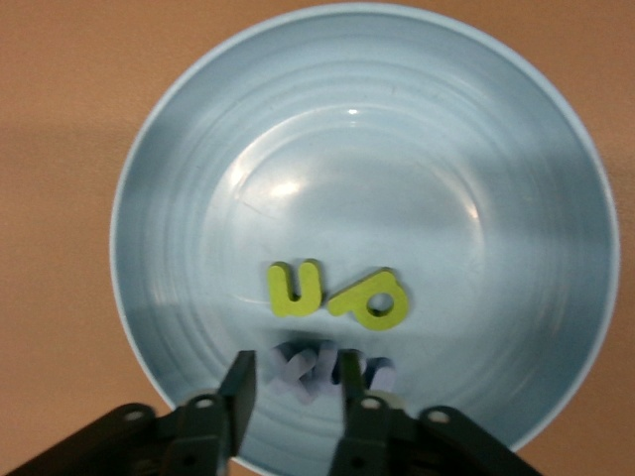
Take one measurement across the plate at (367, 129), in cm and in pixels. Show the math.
Real span ≈ 19.4 cm
Edge pixels: (112, 269), (612, 202)
Apparent span = √((612 − 112)² + (269 − 202)²) = 504 px
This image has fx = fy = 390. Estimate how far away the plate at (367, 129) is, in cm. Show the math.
Distance from the camera = focal length × real span / apparent span = 390 × 19.4 / 504 = 15.0 cm
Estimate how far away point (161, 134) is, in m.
0.153
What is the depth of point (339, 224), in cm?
17.1
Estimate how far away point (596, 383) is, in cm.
17.7
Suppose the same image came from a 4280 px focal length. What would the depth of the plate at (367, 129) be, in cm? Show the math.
Distance from the camera = focal length × real span / apparent span = 4280 × 19.4 / 504 = 164.7 cm
